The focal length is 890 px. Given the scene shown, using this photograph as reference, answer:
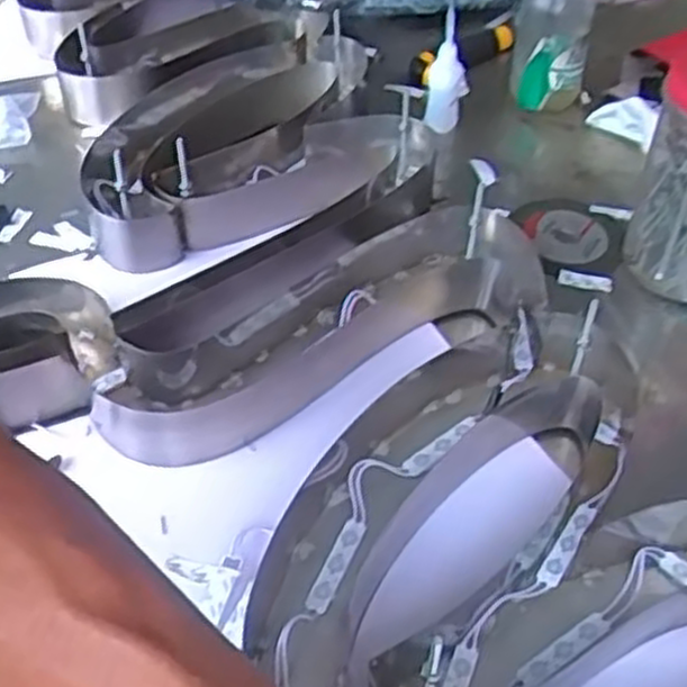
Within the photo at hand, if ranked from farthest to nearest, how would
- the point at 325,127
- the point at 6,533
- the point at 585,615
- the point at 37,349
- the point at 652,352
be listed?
the point at 325,127
the point at 652,352
the point at 37,349
the point at 585,615
the point at 6,533

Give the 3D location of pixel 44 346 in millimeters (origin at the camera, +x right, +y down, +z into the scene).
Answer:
(-188, 2, 569)

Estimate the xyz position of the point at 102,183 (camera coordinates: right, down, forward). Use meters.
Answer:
(-0.196, -0.130, 0.728)

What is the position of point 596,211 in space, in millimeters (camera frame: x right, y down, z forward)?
(212, -111, 739)

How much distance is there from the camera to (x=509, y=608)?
0.48 meters

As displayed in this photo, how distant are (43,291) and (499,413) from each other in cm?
31.8

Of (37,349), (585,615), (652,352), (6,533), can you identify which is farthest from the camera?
(652,352)

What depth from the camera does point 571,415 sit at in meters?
0.57

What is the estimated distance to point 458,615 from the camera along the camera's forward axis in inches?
18.85

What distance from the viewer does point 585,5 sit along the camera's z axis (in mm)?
800

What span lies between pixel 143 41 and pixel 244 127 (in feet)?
0.68

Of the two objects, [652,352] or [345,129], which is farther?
[345,129]

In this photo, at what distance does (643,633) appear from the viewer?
0.48 m

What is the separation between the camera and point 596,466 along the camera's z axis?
0.55m

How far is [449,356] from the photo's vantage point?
0.61 m

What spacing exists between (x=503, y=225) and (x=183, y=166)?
0.25m

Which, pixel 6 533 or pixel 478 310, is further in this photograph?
pixel 478 310

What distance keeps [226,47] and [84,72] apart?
0.467 ft

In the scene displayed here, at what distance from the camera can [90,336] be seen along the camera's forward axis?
63.3cm

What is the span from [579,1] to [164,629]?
695 millimetres

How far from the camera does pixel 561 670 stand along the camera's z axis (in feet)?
1.52

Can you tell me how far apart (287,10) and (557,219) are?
36.8cm

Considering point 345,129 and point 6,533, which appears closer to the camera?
point 6,533
